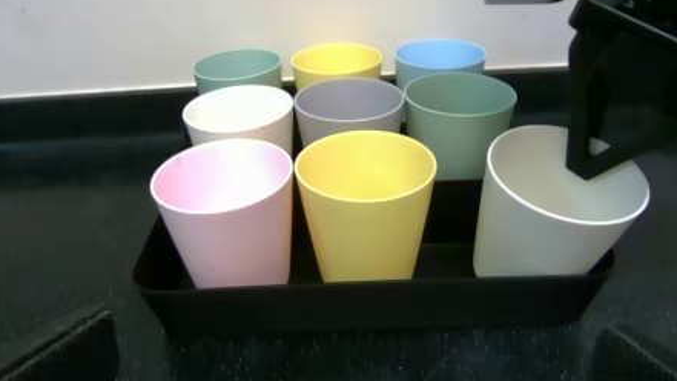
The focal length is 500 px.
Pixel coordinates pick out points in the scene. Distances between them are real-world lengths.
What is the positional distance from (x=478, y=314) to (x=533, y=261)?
0.045 metres

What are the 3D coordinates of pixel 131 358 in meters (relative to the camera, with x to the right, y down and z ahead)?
(-0.120, 0.098, 0.284)

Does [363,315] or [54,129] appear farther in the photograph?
[54,129]

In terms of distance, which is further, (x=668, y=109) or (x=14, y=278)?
(x=14, y=278)

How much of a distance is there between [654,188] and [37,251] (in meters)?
0.495

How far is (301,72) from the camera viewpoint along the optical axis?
16.55 inches

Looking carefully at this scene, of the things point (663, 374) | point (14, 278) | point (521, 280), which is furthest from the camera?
point (14, 278)

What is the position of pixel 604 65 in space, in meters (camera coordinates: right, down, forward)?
(0.114, -0.054, 0.216)

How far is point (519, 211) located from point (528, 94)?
1.031 ft

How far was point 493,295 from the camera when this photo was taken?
0.909ft

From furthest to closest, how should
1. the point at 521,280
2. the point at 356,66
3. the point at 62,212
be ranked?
the point at 356,66 → the point at 62,212 → the point at 521,280

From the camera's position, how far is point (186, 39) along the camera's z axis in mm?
499

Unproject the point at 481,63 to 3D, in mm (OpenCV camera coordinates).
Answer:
(116, -103, 408)

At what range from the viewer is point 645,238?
0.357 metres

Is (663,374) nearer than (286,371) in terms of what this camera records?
Yes

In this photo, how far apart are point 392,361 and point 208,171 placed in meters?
0.156

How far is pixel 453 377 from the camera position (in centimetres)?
26.6

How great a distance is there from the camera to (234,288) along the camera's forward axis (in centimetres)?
27.1

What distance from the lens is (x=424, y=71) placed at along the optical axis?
0.392 m

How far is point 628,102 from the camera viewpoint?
0.219 metres

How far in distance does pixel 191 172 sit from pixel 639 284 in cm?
28.9

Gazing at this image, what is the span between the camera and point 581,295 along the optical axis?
0.276 metres

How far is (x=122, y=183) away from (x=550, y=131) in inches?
14.42
